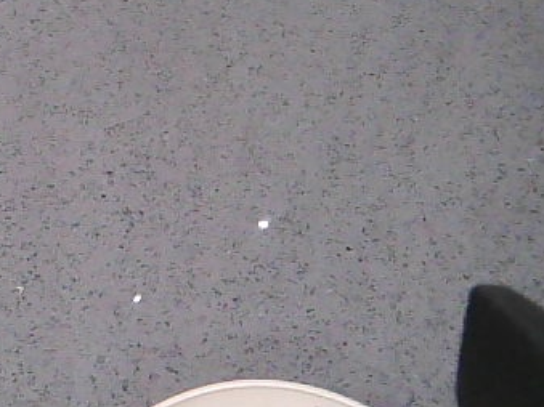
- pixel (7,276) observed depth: 40.7 centimetres
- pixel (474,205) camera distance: 48.1 centimetres
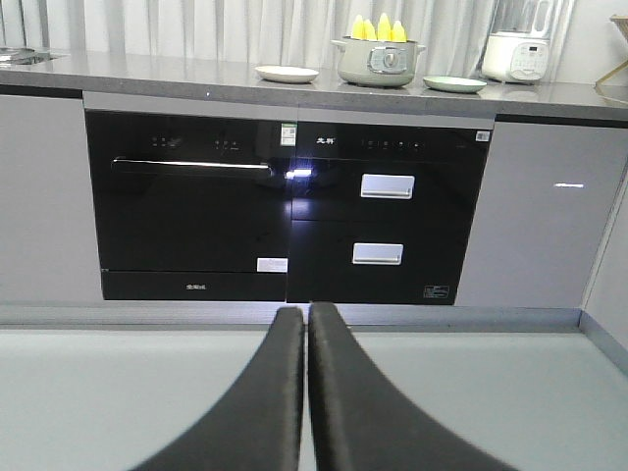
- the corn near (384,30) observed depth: 158.0 centimetres
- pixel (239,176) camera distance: 144.0 centimetres
